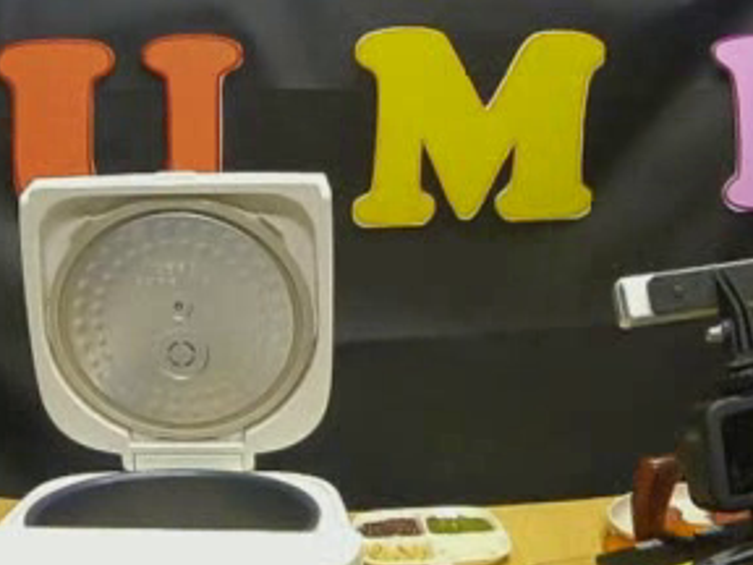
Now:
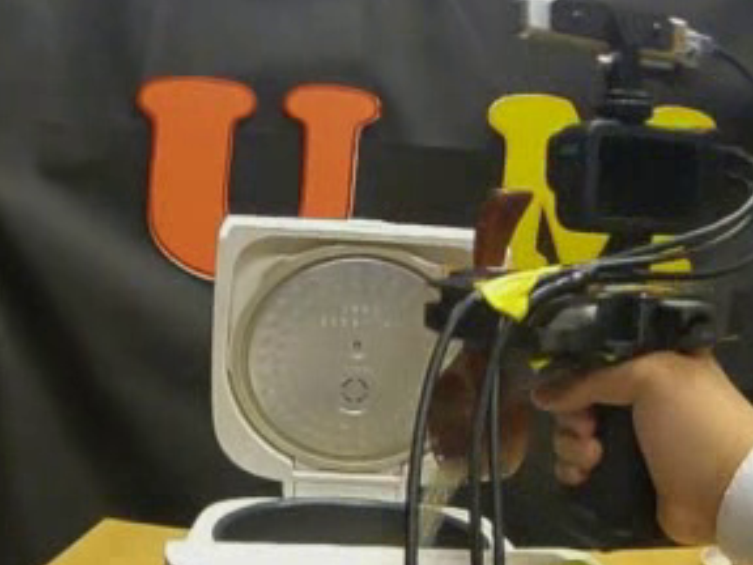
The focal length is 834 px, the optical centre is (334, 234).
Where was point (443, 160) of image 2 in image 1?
[312, 102]
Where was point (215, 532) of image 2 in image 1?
[30, 516]
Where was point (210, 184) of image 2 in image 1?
[73, 146]
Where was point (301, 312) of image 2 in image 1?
[114, 274]
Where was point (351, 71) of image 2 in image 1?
[211, 19]
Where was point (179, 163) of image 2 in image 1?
[40, 128]
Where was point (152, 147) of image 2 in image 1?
[13, 114]
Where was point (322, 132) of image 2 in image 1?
[185, 83]
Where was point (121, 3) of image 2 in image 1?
out of view
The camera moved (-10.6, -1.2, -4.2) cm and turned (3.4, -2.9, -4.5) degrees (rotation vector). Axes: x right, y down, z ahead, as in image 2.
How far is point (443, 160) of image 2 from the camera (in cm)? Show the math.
Same point in image 1: (312, 102)
Lens distortion: too large to triangulate
Depth ≈ 106.1 cm
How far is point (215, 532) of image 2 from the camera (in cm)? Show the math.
Same point in image 1: (30, 516)
Lens distortion: too large to triangulate
Depth ≈ 52.3 cm
